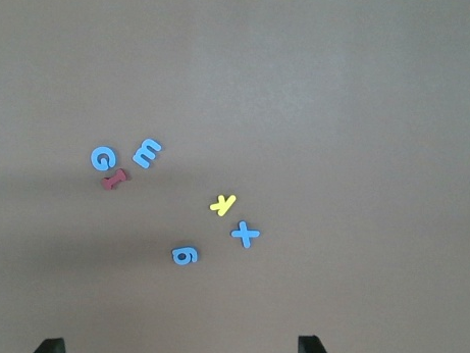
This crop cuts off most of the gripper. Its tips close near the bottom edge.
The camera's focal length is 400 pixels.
Input: How far ahead of the fingertips, along the gripper's axis, is the blue letters at pixel (184, 255)?
Output: 37.8 centimeters
Input: So if I just push forward from here, do I pass within 3 centimeters of the blue letters at pixel (184, 255)?
Output: No
